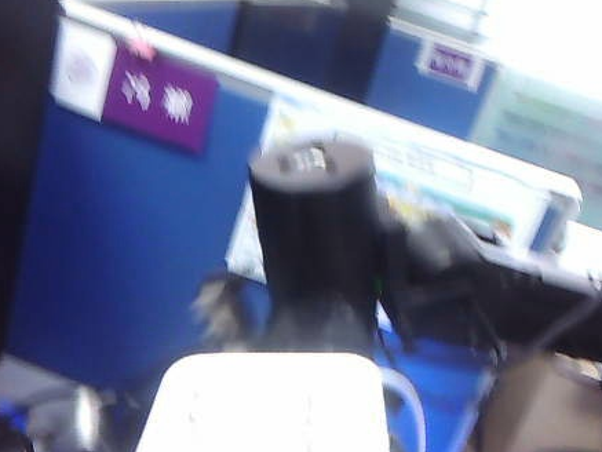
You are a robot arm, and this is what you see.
1. Check if the surface at (551,192) is closer to camera than the surface at (397,47). Return a boolean.
true
2. What's the length of the vector from the surface at (455,126) to the surface at (586,272)? Round it.
150 cm
3. Q: distance between the surface at (258,80) and the surface at (397,47)? Round it.
122 cm
